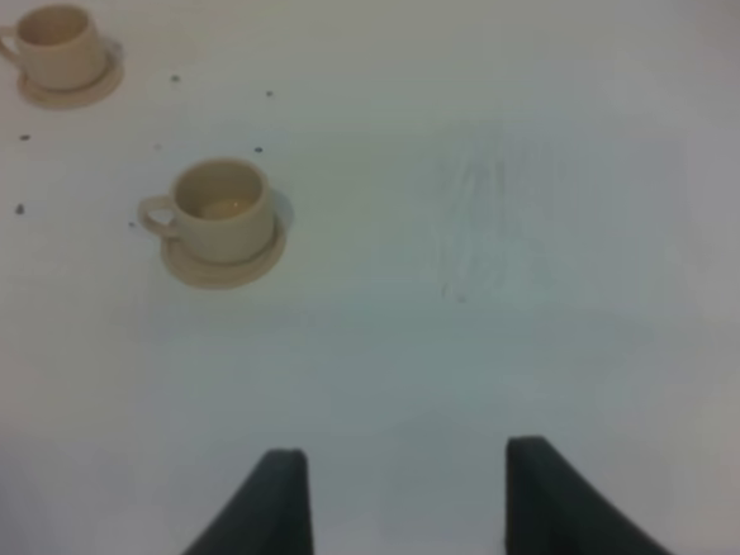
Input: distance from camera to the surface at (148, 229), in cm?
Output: approximately 45.5 cm
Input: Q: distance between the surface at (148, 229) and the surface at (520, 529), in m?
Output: approximately 0.385 m
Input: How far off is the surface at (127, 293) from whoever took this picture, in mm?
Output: approximately 443 mm
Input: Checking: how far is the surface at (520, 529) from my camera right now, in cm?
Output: approximately 10.7 cm
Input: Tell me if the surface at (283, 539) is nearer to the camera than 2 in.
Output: no
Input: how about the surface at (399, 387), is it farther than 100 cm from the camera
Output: no
